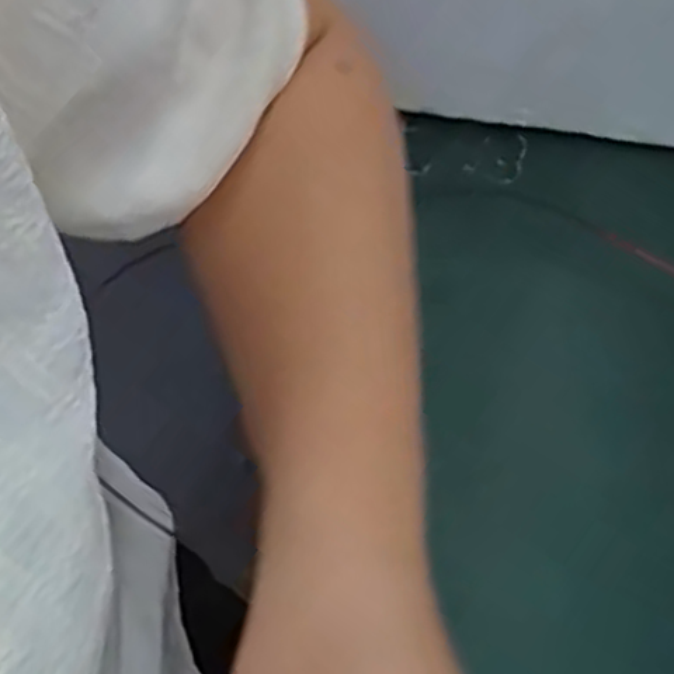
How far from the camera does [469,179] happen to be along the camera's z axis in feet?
1.66

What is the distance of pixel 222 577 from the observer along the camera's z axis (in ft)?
1.80

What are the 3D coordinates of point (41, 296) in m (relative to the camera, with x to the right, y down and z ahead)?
(-0.071, -0.010, 0.235)

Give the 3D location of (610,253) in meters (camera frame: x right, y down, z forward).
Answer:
(0.133, -0.041, 0.466)

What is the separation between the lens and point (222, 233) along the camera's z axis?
0.34 meters

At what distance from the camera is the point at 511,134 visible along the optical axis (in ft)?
1.73

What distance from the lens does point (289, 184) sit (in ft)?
1.07

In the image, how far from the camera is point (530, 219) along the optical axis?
48.3 cm

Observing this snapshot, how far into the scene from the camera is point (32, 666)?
0.23 meters

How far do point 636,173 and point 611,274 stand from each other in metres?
0.10

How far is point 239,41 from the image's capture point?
0.30m

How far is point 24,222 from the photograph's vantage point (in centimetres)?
22.6

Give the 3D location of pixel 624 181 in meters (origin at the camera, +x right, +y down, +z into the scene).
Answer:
(0.162, -0.088, 0.541)

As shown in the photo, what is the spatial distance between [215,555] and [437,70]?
11.64 inches

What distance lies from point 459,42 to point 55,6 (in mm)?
303
